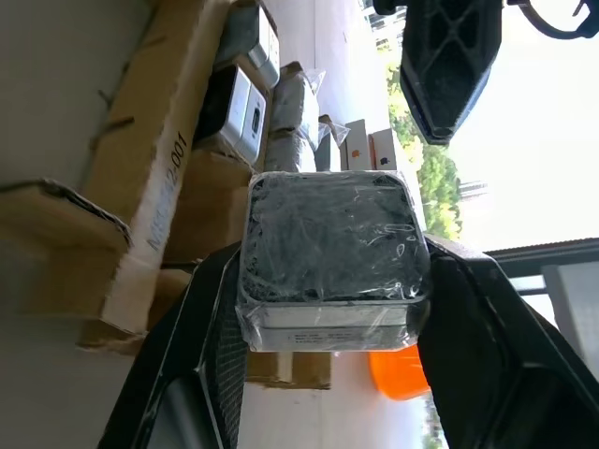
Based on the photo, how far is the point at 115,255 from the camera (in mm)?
100

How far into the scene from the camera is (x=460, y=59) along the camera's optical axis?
99 mm

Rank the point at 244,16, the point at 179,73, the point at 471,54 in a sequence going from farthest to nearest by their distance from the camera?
the point at 244,16, the point at 179,73, the point at 471,54

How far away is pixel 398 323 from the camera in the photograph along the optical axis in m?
0.081

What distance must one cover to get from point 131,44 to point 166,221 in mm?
98

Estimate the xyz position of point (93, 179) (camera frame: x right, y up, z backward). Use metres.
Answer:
(-0.071, 0.015, -0.129)

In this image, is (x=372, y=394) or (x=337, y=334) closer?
(x=337, y=334)

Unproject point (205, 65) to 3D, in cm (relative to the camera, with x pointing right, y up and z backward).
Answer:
(-3.9, 6.9, -16.1)

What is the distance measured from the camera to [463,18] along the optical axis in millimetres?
100

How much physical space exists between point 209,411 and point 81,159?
0.109 metres

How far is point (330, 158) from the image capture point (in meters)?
0.261

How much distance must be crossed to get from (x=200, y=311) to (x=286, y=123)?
0.550ft

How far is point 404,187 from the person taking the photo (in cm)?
9.8

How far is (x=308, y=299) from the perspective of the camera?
0.076 metres

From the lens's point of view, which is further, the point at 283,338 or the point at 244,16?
the point at 244,16

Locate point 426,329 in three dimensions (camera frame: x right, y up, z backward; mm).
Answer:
(29, -24, -82)

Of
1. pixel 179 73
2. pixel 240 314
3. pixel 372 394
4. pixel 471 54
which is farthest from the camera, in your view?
pixel 372 394

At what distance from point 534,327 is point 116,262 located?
9.5 cm

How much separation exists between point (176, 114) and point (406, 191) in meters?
0.090

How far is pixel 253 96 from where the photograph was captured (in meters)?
0.171

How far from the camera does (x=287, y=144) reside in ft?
0.684

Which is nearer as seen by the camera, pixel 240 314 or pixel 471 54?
pixel 240 314
